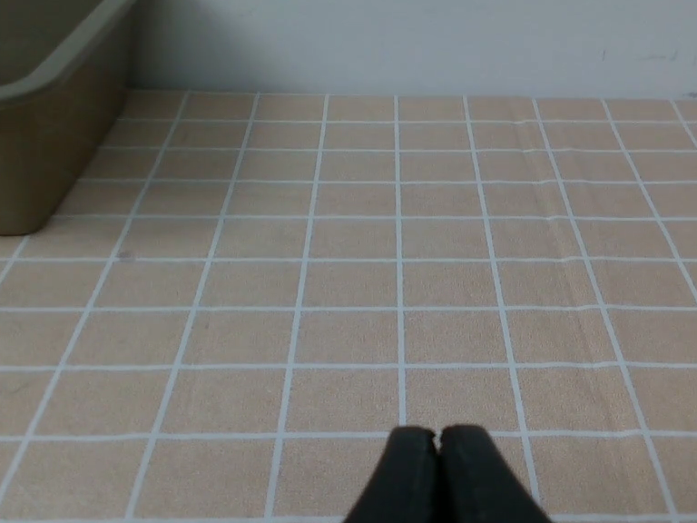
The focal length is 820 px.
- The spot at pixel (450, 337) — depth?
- about 36.5 centimetres
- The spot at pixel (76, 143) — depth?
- about 46.4 centimetres
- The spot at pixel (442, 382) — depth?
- about 34.2 centimetres
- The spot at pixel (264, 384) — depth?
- about 34.5 centimetres
